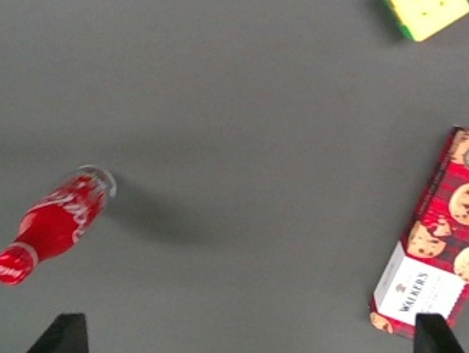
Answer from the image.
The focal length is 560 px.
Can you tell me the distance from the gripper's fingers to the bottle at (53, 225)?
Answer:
About 39.6 centimetres from the bottle at (53, 225).
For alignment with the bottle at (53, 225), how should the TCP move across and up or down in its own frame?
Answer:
Shift 19.6 centimetres left and 7.3 centimetres down.
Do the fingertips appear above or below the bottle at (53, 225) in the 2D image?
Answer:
In the 2D image, the fingertips are below the bottle at (53, 225).
